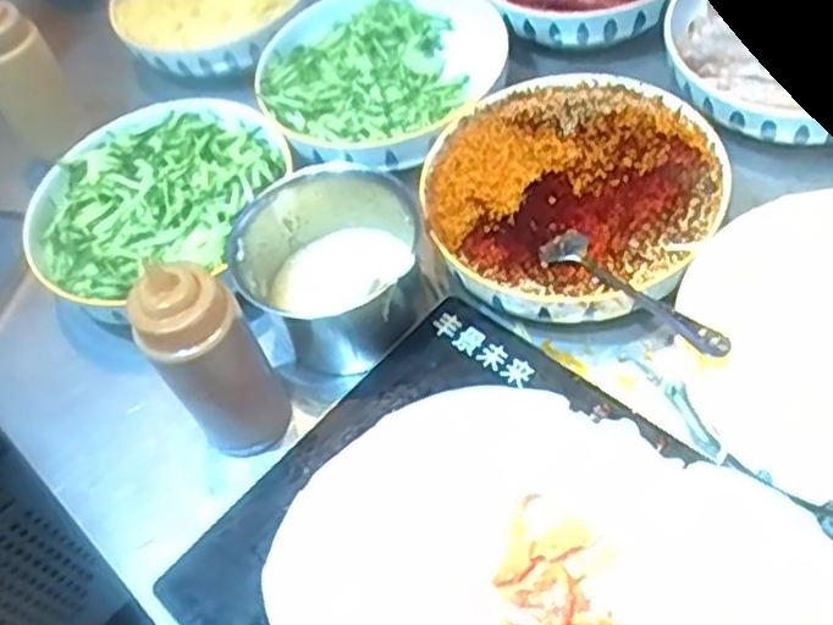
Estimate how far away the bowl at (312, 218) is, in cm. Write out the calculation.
Opposite edges: (332, 162), (332, 375)
Actual span: about 16.6 cm
Span in pixels = 375 - 162 = 213 px
Focal length: about 860 px
Depth = focal length * actual span / span in pixels = 860 * 16.6 / 213 = 67.0 cm
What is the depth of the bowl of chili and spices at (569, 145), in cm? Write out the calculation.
Opposite edges: (419, 195), (730, 195)
Actual span: about 24.5 cm
Span in pixels = 730 - 419 = 311 px
Depth = focal length * actual span / span in pixels = 860 * 24.5 / 311 = 67.7 cm
